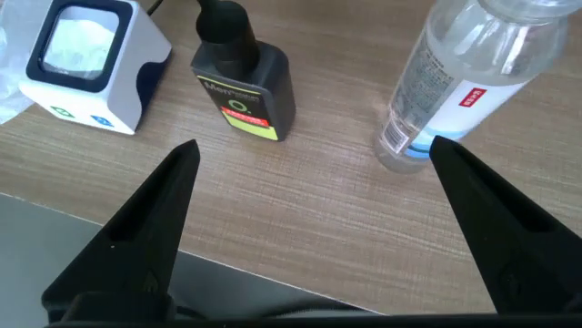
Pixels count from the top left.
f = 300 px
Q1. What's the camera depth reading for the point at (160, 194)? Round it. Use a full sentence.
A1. From the lens, the point at (160, 194) is about 4 inches away.

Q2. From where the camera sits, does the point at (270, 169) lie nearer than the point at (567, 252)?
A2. No.

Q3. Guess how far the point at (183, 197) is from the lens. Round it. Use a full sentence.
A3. The photo places the point at (183, 197) at a depth of 4 inches.

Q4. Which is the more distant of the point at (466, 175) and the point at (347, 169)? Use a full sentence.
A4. Between the point at (347, 169) and the point at (466, 175), the one that lies farther from the camera is the point at (347, 169).

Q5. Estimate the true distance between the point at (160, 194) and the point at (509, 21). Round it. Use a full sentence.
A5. The point at (160, 194) and the point at (509, 21) are 5 inches apart.

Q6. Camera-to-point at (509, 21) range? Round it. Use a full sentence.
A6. The distance from the camera to the point at (509, 21) is 4 inches.

